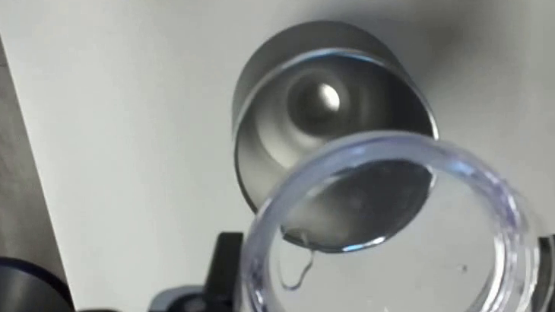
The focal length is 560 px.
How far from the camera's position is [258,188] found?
0.765ft

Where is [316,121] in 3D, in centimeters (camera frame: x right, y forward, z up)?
(2.1, 30.1, 1.8)

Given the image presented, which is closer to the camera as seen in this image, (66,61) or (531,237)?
(531,237)

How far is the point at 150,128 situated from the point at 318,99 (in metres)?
0.10

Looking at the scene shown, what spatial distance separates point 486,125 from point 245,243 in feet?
0.71

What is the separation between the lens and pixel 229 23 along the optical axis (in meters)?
0.31

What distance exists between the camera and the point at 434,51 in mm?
312

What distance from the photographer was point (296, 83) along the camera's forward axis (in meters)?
0.29

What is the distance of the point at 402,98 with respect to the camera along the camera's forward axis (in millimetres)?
233

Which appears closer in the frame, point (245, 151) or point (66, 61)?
point (245, 151)

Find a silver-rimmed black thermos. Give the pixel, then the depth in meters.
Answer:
(320, 122), 0.302 meters

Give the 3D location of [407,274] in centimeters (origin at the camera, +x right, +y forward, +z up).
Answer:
(8.3, 35.1, -7.6)

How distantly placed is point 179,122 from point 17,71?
0.09 metres

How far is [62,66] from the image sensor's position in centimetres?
31.3

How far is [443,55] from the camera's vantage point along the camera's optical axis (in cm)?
31.3

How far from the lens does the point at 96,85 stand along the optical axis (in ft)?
1.04

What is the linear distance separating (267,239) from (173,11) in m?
0.18

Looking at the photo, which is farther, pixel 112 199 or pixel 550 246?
pixel 112 199
